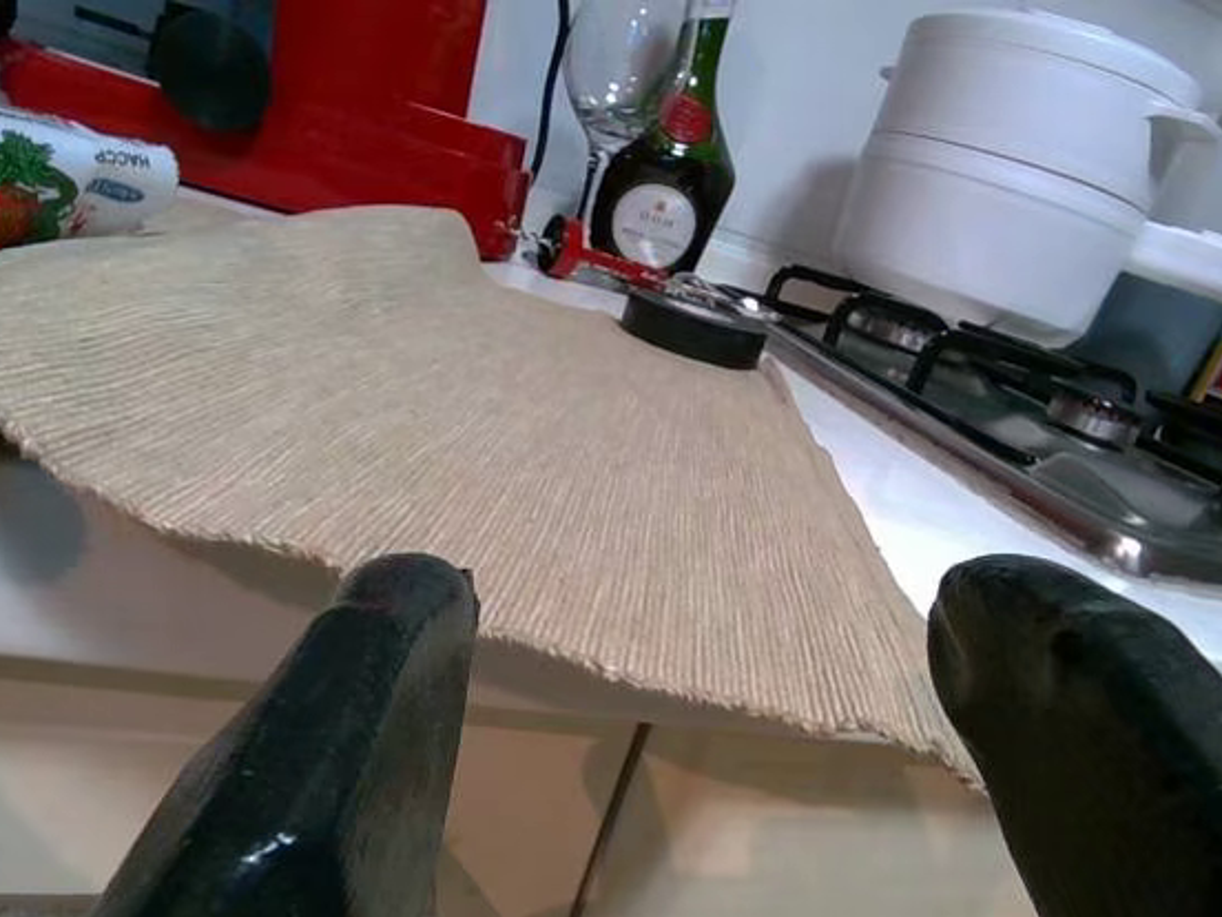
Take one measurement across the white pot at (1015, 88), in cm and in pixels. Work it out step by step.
Actual span ≈ 17.9 cm
Endpoints: (902, 56), (1183, 136)
Apparent span = √((1183 - 902)² + (136 - 56)²) = 292 px
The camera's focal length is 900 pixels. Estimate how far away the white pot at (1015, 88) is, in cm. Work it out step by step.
Distance = focal length · actual span / apparent span = 900 · 17.9 / 292 = 55.2 cm
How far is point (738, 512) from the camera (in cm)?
22.2
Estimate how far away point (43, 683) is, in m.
0.165
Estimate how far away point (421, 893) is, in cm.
7.6
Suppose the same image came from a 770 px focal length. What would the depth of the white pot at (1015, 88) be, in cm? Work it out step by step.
Distance = focal length · actual span / apparent span = 770 · 17.9 / 292 = 47.2 cm
